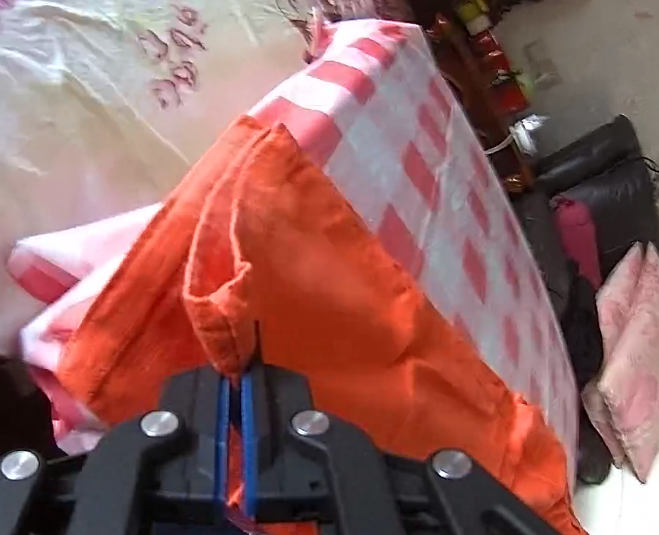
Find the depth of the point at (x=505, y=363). 17.5 inches
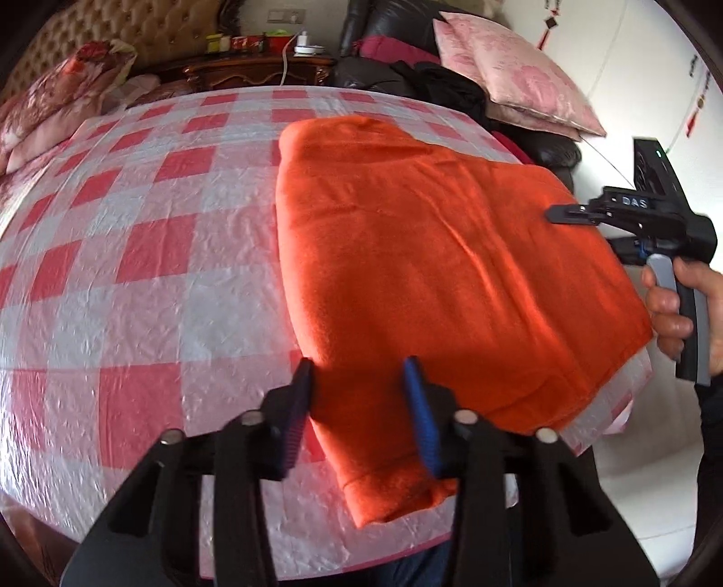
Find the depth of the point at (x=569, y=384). 4.9 inches
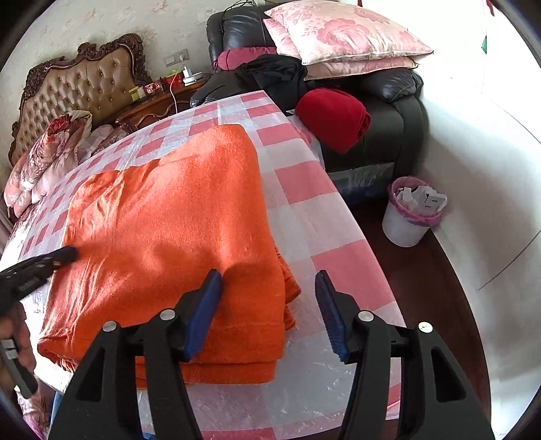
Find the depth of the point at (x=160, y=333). 2.4 inches
